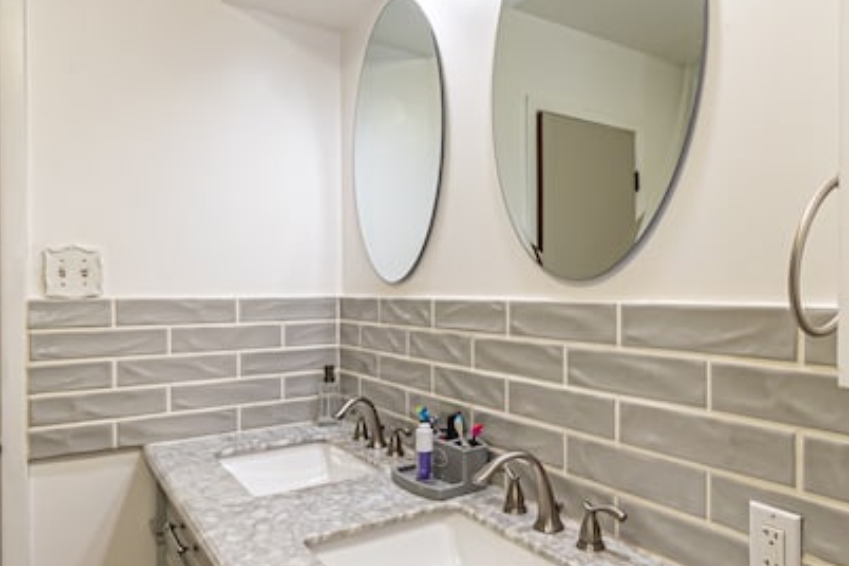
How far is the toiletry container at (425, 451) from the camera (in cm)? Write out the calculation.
Edges: (424, 421), (424, 481)
Real size ≈ 12.4 cm
Size in the image = 481 - 421 = 60 px
Focal length ≈ 590 px
Distance from the camera = focal length · real size / size in the image = 590 · 12.4 / 60 = 121.9 cm
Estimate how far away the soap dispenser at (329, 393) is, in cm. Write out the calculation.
Edges: (330, 363), (327, 424)
Real size ≈ 18.4 cm
Size in the image = √((330 - 327)² + (424 - 363)²) = 61 px
Distance from the camera = focal length · real size / size in the image = 590 · 18.4 / 61 = 178.0 cm
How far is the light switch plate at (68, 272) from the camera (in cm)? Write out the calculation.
Edges: (41, 273), (103, 273)
Real size ≈ 15.8 cm
Size in the image = 103 - 41 = 62 px
Distance from the camera = focal length · real size / size in the image = 590 · 15.8 / 62 = 150.4 cm
